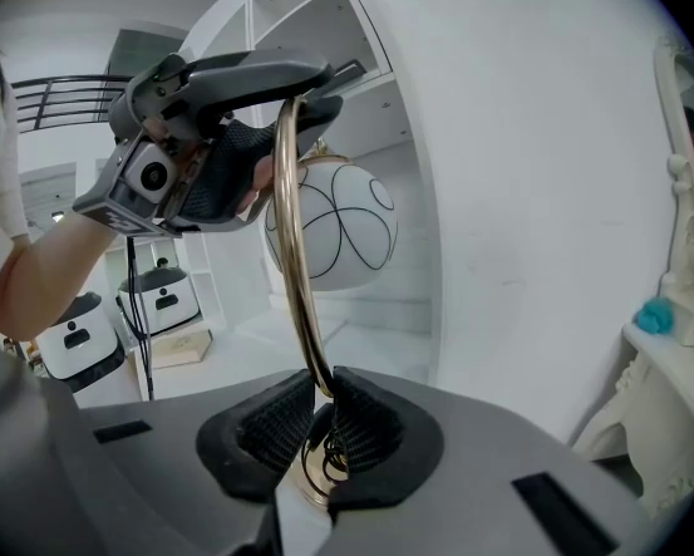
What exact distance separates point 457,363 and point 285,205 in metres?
0.410

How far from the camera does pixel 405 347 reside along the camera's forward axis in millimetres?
458

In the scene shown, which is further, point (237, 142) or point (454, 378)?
point (454, 378)

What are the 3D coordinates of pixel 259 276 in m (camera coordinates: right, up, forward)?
(-0.385, 0.005, 0.778)

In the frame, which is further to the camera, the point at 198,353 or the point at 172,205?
the point at 198,353

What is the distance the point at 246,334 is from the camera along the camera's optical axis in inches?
23.71

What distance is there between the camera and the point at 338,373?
9.6 cm

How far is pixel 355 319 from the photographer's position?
2.001 feet

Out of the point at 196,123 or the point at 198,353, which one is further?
the point at 198,353

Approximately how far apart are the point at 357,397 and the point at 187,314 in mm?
1567

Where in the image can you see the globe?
(334, 226)

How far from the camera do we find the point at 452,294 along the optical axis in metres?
0.303

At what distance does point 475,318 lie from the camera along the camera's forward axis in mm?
317

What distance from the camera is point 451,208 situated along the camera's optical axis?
0.265 metres

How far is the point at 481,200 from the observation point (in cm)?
25.7

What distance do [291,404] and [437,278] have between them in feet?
0.840

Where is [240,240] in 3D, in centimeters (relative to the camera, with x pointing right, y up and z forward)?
(-43.6, 15.5, 69.8)

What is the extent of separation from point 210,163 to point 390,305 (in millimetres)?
520
